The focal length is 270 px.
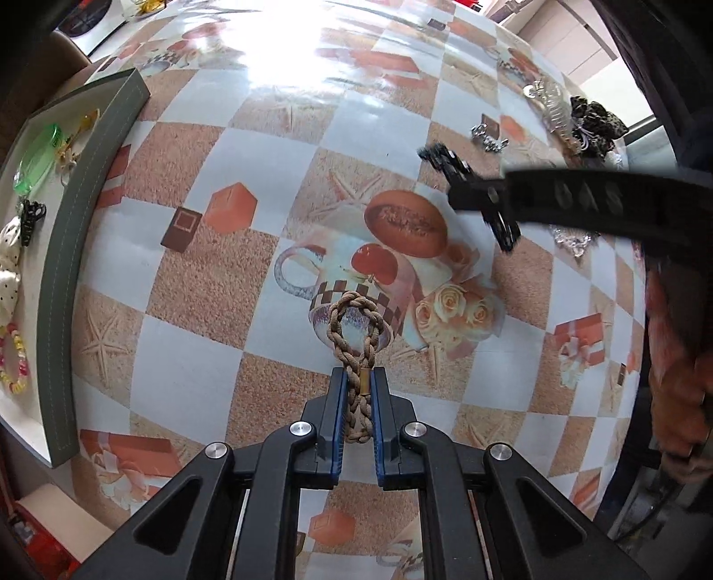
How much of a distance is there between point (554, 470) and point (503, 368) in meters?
0.143

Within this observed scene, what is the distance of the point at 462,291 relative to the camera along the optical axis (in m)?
0.163

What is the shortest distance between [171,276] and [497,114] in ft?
0.957

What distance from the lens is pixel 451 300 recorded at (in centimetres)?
16.1

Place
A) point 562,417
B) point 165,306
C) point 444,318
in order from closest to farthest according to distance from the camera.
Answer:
point 165,306
point 444,318
point 562,417

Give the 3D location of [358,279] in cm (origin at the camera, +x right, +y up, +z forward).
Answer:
(-0.1, 1.4, 15.0)

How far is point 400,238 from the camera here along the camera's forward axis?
157 millimetres

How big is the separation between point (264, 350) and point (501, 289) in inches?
6.03

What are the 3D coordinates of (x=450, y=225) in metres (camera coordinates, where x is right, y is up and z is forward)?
(0.058, 0.051, 0.165)

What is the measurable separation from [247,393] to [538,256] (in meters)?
0.223

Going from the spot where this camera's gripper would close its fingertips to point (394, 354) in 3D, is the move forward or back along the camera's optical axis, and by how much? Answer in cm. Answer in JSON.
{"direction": "forward", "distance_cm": 2.0}

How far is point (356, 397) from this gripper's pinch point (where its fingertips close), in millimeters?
10

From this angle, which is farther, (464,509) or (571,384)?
(571,384)

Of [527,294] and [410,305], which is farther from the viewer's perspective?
[527,294]

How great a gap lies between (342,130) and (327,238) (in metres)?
0.078

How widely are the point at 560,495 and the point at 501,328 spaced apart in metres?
0.136

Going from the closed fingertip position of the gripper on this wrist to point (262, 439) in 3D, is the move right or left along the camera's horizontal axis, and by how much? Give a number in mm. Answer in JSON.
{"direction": "left", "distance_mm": 53}

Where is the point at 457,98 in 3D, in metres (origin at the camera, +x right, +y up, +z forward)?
(0.085, 0.180, 0.179)

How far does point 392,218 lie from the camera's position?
157 mm

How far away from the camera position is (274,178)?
14.4 cm

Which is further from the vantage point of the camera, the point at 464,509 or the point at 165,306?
the point at 165,306

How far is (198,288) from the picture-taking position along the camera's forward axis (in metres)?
0.131

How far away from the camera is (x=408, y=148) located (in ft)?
0.536

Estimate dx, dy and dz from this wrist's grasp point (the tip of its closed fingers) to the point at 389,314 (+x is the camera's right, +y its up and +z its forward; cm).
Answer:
(1.7, 2.9, 2.1)

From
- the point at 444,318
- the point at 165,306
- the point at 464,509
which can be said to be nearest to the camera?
the point at 464,509

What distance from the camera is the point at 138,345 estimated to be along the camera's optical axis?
12.0cm

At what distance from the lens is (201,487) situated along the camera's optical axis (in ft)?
0.163
